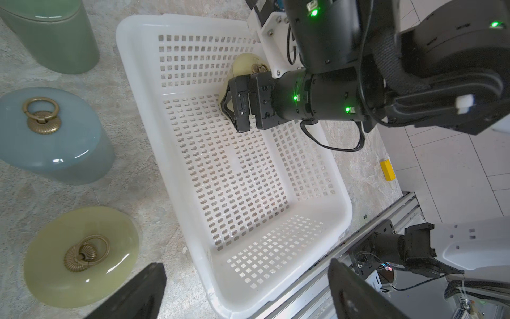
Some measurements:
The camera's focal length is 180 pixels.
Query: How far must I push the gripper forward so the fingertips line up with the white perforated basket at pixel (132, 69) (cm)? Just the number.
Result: 15.6
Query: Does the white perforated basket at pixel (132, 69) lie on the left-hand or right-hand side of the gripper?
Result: left
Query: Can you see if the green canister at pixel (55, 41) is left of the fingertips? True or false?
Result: True.
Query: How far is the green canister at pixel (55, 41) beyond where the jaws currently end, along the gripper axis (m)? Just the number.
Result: 0.183
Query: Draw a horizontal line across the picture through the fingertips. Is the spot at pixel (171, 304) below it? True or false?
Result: True.
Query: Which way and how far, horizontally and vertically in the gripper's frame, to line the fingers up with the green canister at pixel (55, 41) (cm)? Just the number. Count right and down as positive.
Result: (-22.5, -11.5)
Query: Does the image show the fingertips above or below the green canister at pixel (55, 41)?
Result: Below.
